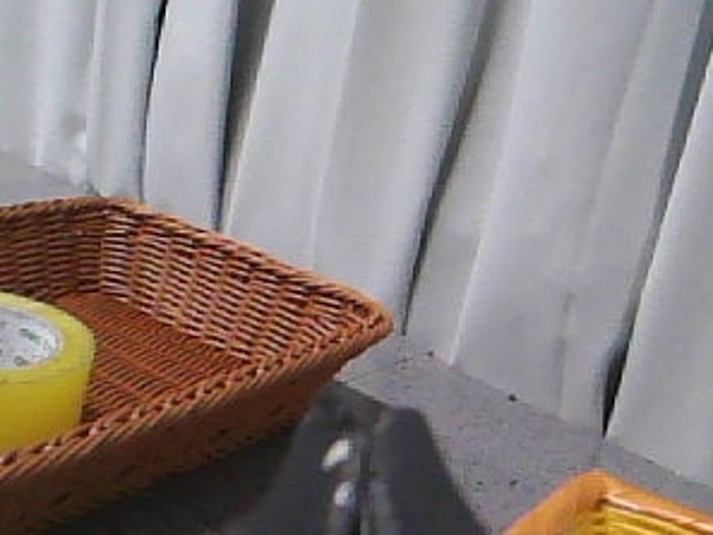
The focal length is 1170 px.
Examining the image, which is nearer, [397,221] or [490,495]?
[490,495]

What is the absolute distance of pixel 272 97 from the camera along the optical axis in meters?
0.848

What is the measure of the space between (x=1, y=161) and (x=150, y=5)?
0.209 meters

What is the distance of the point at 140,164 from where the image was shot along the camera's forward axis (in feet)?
3.097

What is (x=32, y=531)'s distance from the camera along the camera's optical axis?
1.630 ft

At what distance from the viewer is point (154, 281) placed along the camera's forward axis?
2.401 ft

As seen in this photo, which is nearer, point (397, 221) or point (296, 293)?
point (296, 293)

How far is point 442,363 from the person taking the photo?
0.793 m

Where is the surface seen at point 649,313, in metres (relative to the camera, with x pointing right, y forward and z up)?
(0.173, 0.697, -0.027)

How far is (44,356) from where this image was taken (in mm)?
562

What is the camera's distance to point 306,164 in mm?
839

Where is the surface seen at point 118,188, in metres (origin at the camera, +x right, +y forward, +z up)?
(-0.193, 0.954, 0.065)

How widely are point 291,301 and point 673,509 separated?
10.16 inches

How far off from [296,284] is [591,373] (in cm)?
19.2

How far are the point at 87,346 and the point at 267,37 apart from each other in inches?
14.57

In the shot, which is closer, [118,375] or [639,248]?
[118,375]

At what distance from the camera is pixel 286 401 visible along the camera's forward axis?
1.997 feet

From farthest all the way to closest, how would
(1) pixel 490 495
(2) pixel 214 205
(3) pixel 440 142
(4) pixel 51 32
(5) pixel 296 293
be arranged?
1. (4) pixel 51 32
2. (2) pixel 214 205
3. (3) pixel 440 142
4. (5) pixel 296 293
5. (1) pixel 490 495

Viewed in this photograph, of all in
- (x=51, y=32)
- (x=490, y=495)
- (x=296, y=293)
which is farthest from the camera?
(x=51, y=32)

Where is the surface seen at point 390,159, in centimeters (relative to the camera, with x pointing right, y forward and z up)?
(2.3, 80.5, 7.4)

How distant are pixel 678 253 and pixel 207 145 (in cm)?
37.5

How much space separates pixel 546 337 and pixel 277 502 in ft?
2.148

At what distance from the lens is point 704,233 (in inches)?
26.42
